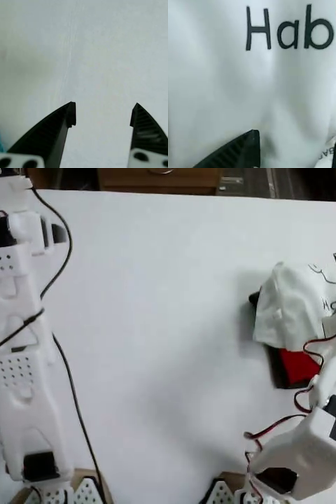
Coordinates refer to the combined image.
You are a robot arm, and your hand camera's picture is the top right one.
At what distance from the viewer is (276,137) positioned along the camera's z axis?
0.127m

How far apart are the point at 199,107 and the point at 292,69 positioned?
0.050 meters

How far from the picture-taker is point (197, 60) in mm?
125

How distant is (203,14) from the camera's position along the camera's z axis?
12.3cm

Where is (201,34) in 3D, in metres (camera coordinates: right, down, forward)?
(-0.023, -0.023, 0.124)

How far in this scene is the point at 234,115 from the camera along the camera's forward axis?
0.434 feet

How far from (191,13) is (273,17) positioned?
0.126 feet

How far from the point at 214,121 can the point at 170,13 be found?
0.180 feet

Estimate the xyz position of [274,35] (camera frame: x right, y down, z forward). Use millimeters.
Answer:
(11, -24, 127)

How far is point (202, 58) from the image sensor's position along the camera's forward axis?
0.126m

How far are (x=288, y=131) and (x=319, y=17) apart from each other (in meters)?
0.057

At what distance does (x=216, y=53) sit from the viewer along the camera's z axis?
126mm

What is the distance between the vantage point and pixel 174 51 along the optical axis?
0.122m

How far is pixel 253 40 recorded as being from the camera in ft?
0.417
